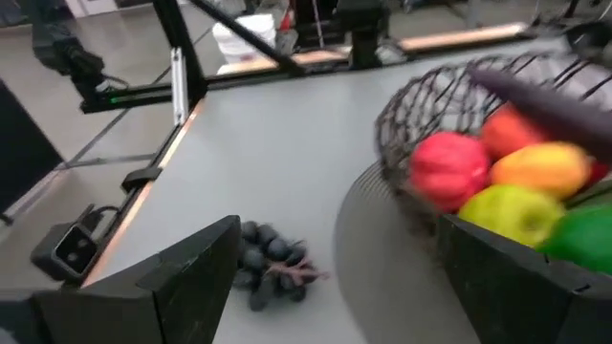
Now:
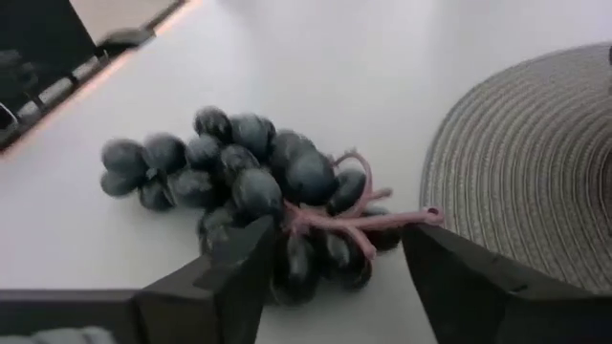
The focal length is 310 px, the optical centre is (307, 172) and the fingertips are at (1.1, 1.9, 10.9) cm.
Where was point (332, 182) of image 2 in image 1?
[288, 251]
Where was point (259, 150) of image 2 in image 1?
[252, 237]
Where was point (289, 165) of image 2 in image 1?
[268, 244]
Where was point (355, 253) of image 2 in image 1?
[292, 284]
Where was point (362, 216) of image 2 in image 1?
[300, 268]
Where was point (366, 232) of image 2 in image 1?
[302, 275]
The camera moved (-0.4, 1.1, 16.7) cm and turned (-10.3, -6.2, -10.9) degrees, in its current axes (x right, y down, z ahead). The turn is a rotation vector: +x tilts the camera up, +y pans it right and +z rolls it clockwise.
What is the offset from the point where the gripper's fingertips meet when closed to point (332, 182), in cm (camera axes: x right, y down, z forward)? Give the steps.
Match in image 1: (288, 251)
Lens distortion: small, but there's too little parallax to triangulate reliably
Estimated depth ~ 11.7 cm
Right of the camera = (x - centre x) * depth / focal length = (332 - 307) * 11.7 / 310 = 0.9 cm
Down from the camera = (y - centre y) * depth / focal length = (182 - 172) * 11.7 / 310 = 0.4 cm
Offset = (right, down, depth) - fingertips = (0.9, 0.4, 11.7) - (1.1, 1.9, 10.9) = (-0.2, -1.5, 0.8) cm
Between the fingers? maybe
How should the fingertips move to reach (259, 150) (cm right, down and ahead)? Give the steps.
Match in image 1: (252, 237)
Lens distortion: small
Corrected for the turn = (252, 237) rotated by (10.3, 6.2, 10.9) degrees = (281, 172)
Parallax in x = 281 - 259 = 22 px
Pixels from centre = 281 - 307 = -26 px
Depth = (focal length * move right - pixels from centre * move ahead) / parallax = (310 * (-0.4) - (-26) * 16.7) / 22 = (-124 - (-434.2)) / 22 = 310.2 / 22 = 14.1 cm
Right of the camera = (x - centre x) * depth / focal length = (259 - 307) * 14.1 / 310 = -2.2 cm
Down from the camera = (y - centre y) * depth / focal length = (150 - 172) * 14.1 / 310 = -1.0 cm
Offset = (right, down, depth) - fingertips = (-2.2, -1.0, 14.1) - (1.1, 1.9, 10.9) = (-3.3, -2.9, 3.2) cm
Between the fingers? no
